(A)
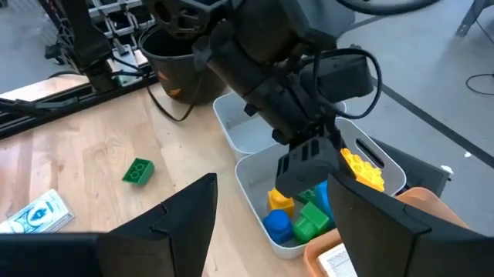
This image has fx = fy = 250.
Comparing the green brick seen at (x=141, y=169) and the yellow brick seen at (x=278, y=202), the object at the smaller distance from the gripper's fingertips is the yellow brick.
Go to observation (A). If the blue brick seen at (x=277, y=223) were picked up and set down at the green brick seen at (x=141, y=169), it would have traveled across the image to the left.
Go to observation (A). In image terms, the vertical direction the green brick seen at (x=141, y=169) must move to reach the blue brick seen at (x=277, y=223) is down.
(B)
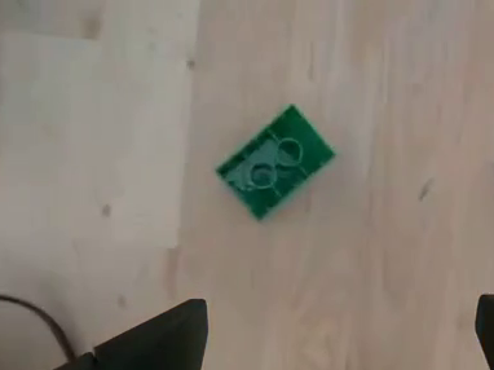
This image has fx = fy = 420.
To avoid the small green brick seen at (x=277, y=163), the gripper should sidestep right.
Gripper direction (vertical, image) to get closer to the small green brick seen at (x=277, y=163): up.
